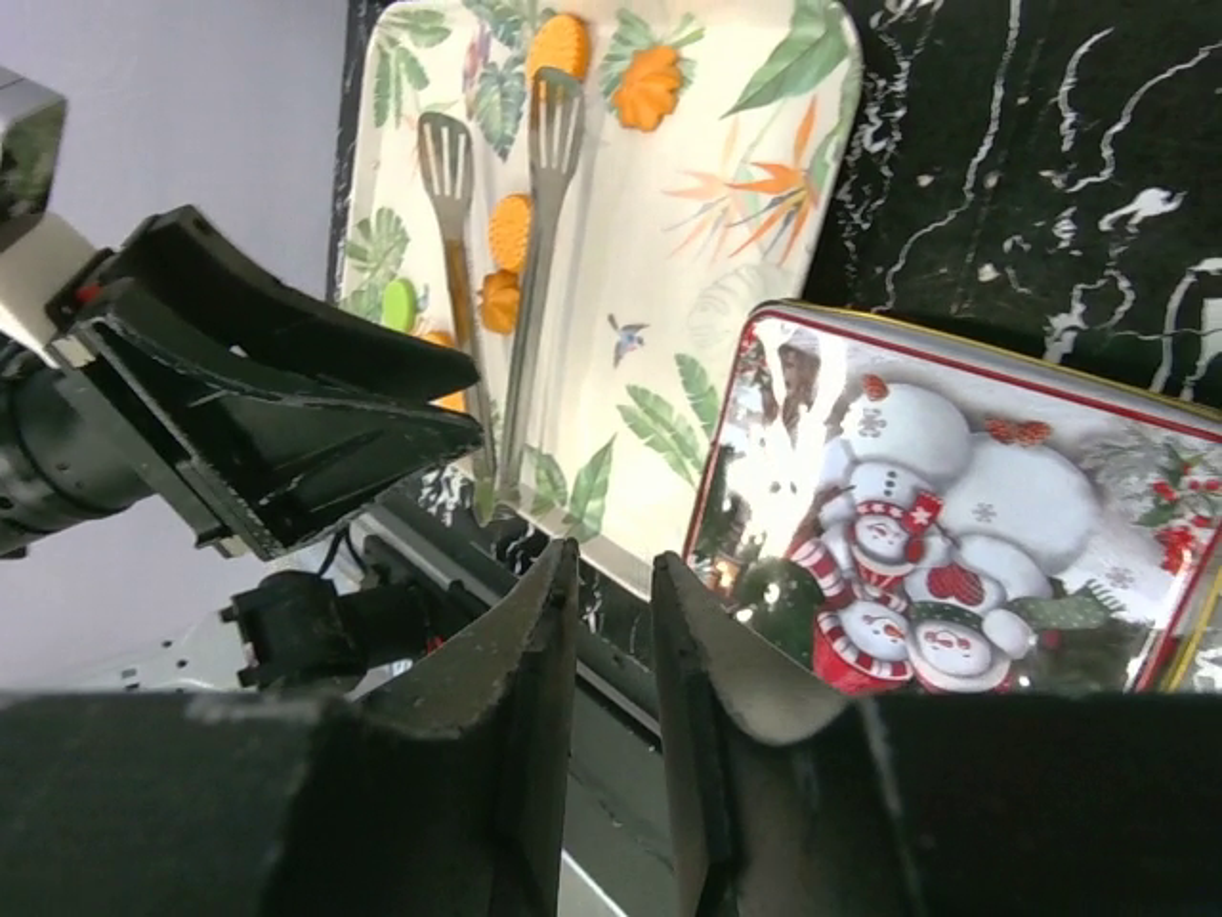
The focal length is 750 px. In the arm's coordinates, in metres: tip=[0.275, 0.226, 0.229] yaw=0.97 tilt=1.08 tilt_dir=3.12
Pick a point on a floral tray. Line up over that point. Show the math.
Floral tray: at (690, 220)
Spot straight below the gripper: (935, 507)
Error right in the image ≈ -0.150 m
Error up in the image ≈ 0.138 m
Image right, in the arm's axes = (cos(yaw), sin(yaw)) = (cos(0.97), sin(0.97)) = (0.565, 0.825)
Image up, in the arm's axes = (-sin(yaw), cos(yaw)) = (-0.825, 0.565)
Move = error right × image right + error up × image up = -0.150 × (0.565, 0.825) + 0.138 × (-0.825, 0.565) = (-0.199, -0.046) m
Target = tip + move = (0.275, 0.226) + (-0.199, -0.046) = (0.076, 0.180) m
Distance to move = √((-0.199)² + (-0.046)²) = 0.204 m
Lined up to begin with (within 0.02 m)? 0.204 ≥ 0.02, so no
